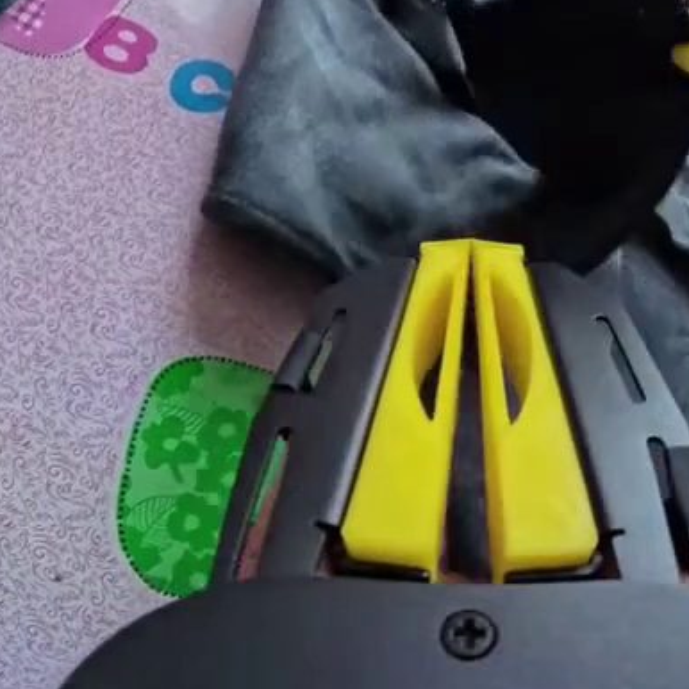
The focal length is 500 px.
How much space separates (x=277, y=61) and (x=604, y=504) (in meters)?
0.275

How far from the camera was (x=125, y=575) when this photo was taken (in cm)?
21.5

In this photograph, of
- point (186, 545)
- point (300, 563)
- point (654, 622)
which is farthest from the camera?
point (186, 545)

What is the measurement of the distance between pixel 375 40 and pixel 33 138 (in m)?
0.218

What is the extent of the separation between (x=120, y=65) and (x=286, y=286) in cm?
16.6

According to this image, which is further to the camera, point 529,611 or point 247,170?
point 247,170

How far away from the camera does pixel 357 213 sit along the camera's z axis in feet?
0.870

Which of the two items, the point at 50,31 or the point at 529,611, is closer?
the point at 529,611

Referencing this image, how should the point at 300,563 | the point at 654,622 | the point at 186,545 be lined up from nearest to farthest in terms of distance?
the point at 654,622
the point at 300,563
the point at 186,545

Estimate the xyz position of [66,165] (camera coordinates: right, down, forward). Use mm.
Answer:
(-153, -87, 240)

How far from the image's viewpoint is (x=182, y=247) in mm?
255

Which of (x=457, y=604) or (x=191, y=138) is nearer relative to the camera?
(x=457, y=604)

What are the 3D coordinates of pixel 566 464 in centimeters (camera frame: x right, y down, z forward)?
(3.3, 2.0, 7.1)

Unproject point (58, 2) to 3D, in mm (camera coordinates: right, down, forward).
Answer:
(-190, -195, 241)

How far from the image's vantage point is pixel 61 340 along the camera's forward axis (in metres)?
0.226

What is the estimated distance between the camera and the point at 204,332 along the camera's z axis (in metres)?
0.254

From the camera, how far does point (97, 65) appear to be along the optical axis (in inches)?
9.85

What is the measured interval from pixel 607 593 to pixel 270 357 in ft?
0.743

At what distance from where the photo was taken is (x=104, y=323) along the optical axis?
0.770 feet

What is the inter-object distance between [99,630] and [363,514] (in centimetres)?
20.7

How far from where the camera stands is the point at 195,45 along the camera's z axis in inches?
10.80

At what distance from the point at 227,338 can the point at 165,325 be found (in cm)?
3.2

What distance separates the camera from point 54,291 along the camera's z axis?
22.9 cm
